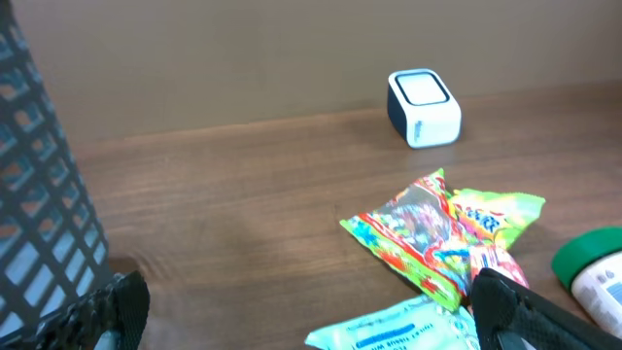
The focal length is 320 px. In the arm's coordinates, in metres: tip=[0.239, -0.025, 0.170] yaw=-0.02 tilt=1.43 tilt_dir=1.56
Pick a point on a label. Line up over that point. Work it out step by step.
Label: pixel (597, 285)
Spot straight below the gripper: below the image
Offset right in the image ≈ 0.214 m
Offset up in the image ≈ 0.092 m
Image right, in the arm's axes = (cos(yaw), sin(yaw)) = (cos(-0.02), sin(-0.02)) = (1.000, -0.020)
Image up, in the arm's axes = (-sin(yaw), cos(yaw)) = (0.020, 1.000)
Move = offset right * image right + offset up * image up = 0.214 * (1.000, -0.020) + 0.092 * (0.020, 1.000) = (0.216, 0.088) m
Target = tip + move = (0.239, -0.025) + (0.216, 0.088) = (0.455, 0.063) m
Length of the move = sqrt(0.216^2 + 0.088^2) = 0.233 m
Already lined up (within 0.02 m)? 0.233 >= 0.02, so no
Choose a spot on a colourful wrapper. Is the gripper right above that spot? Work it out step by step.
Colourful wrapper: pixel (411, 232)
Spot straight below the gripper: below the image
Offset right in the image ≈ 0.094 m
Offset up in the image ≈ 0.174 m
Image right, in the arm's axes = (cos(yaw), sin(yaw)) = (cos(-0.02), sin(-0.02)) = (1.000, -0.020)
Image up, in the arm's axes = (-sin(yaw), cos(yaw)) = (0.020, 1.000)
Move = offset right * image right + offset up * image up = 0.094 * (1.000, -0.020) + 0.174 * (0.020, 1.000) = (0.097, 0.172) m
Target = tip + move = (0.239, -0.025) + (0.097, 0.172) = (0.336, 0.147) m
Length of the move = sqrt(0.097^2 + 0.172^2) = 0.197 m
Lined up (within 0.02 m)? 0.197 >= 0.02, so no
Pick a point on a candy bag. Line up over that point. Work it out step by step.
Candy bag: pixel (496, 215)
Spot straight below the gripper: below the image
Offset right in the image ≈ 0.180 m
Offset up in the image ≈ 0.182 m
Image right, in the arm's axes = (cos(yaw), sin(yaw)) = (cos(-0.02), sin(-0.02)) = (1.000, -0.020)
Image up, in the arm's axes = (-sin(yaw), cos(yaw)) = (0.020, 1.000)
Move = offset right * image right + offset up * image up = 0.180 * (1.000, -0.020) + 0.182 * (0.020, 1.000) = (0.184, 0.178) m
Target = tip + move = (0.239, -0.025) + (0.184, 0.178) = (0.423, 0.153) m
Length of the move = sqrt(0.184^2 + 0.178^2) = 0.256 m
Already lined up (within 0.02 m)? 0.256 >= 0.02, so no
